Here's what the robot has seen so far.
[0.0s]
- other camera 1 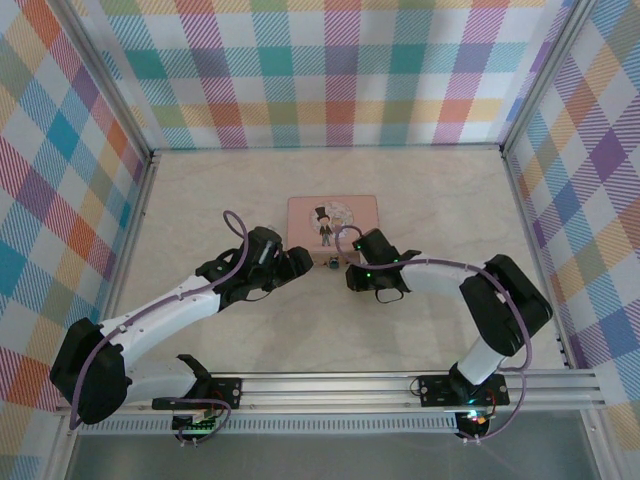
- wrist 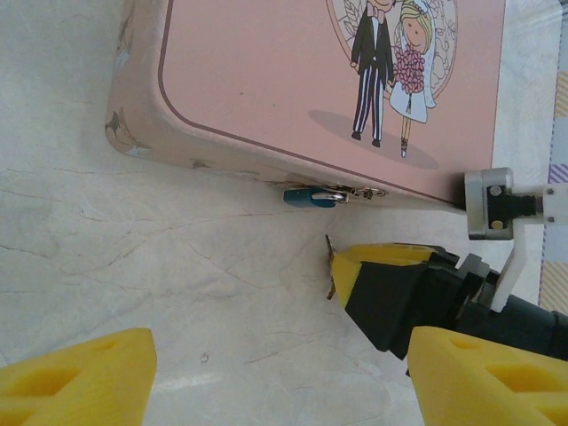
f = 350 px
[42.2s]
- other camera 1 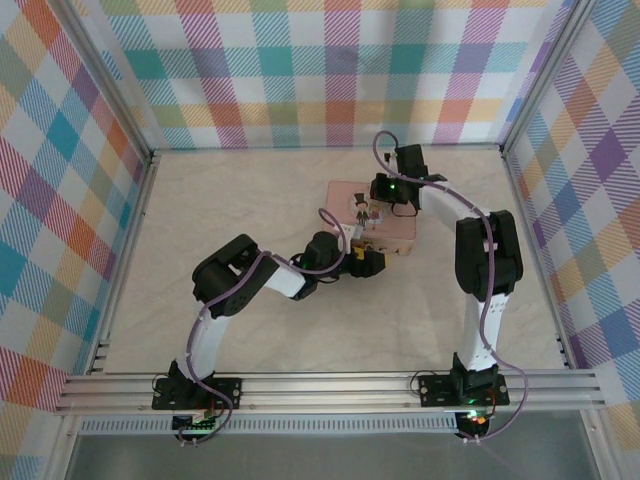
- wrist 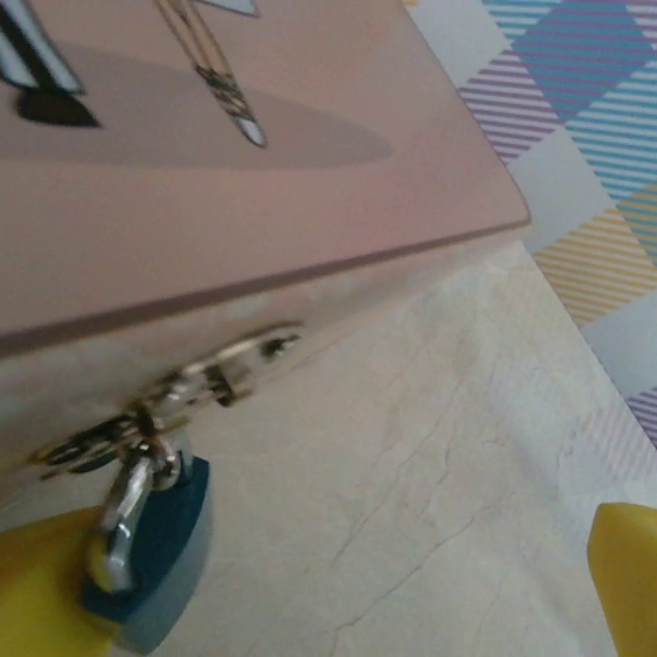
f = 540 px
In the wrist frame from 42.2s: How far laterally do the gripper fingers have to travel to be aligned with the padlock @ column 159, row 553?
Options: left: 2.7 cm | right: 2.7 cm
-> left: 2.7 cm
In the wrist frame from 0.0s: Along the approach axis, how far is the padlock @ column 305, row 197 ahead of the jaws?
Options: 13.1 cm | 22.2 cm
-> 13.1 cm
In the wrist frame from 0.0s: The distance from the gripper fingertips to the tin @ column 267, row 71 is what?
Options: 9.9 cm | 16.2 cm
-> 9.9 cm
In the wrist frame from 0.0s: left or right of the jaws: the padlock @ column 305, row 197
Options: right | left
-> right
